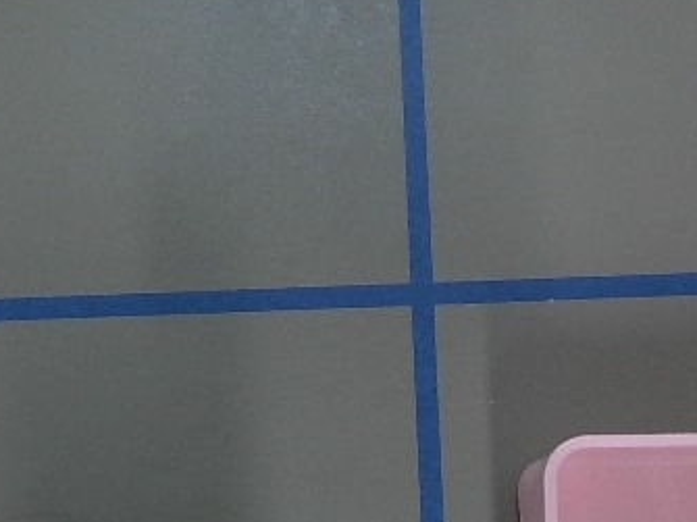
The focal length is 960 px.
> What distance is the spot at pixel (x=498, y=171) from the camera at (millimeters)?
441 mm
> Compute the depth of the spot at pixel (x=159, y=367) in camera coordinates. Answer in millimeters.
420 mm
> What's the depth to the spot at pixel (x=591, y=23) (millimeters)?
456 mm
> distance camera the spot at pixel (x=94, y=211)
Answer in millimeters.
435 mm
> How much distance separates the camera from the spot at pixel (x=579, y=92) (millimeters)?
449 mm
> Judge whether the spot at pixel (x=148, y=375) lies more than 300 mm away from the camera. Write 1 for yes and 0 for no.
1
